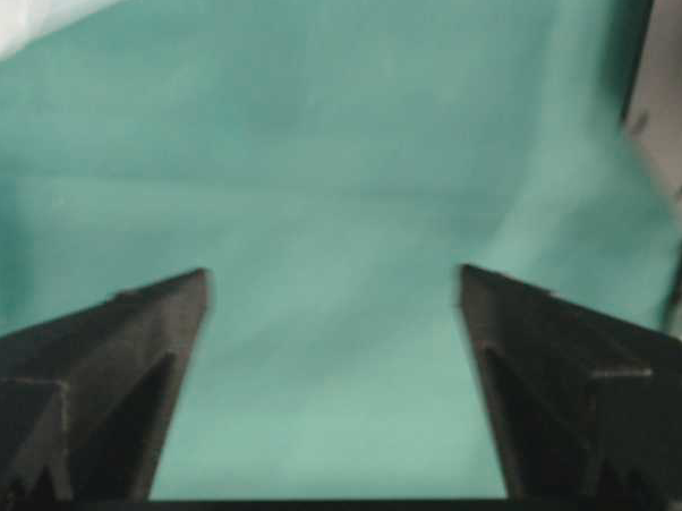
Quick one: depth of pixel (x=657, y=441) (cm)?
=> Approx. 7.9 cm
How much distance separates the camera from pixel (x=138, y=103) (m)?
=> Approx. 0.343 m
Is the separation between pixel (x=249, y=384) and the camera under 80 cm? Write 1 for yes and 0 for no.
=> 1
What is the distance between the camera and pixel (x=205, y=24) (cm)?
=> Approx. 32.9 cm
